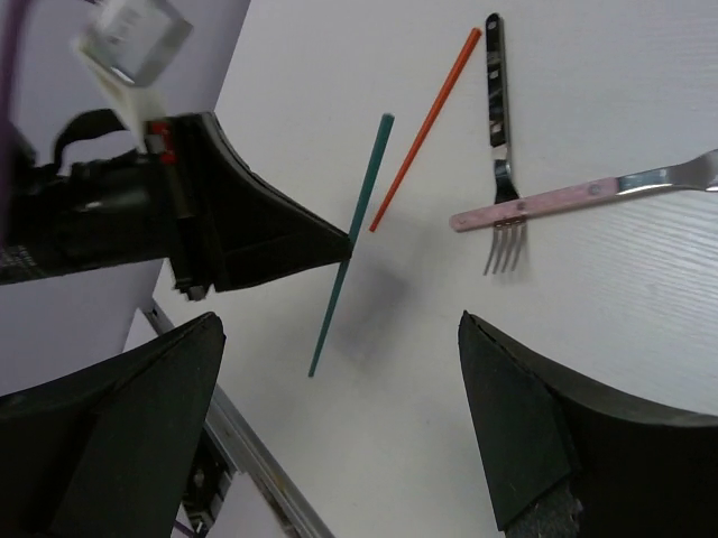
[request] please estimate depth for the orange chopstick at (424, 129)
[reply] 37.5 centimeters
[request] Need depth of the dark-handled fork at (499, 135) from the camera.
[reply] 31.4 centimeters
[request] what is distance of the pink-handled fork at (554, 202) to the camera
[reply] 27.9 centimeters
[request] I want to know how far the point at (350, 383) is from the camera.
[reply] 38.5 centimeters
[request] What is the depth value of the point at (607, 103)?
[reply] 27.5 centimeters
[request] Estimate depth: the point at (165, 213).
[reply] 23.3 centimeters
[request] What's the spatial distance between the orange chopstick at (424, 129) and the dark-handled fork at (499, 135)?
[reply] 8.0 centimeters
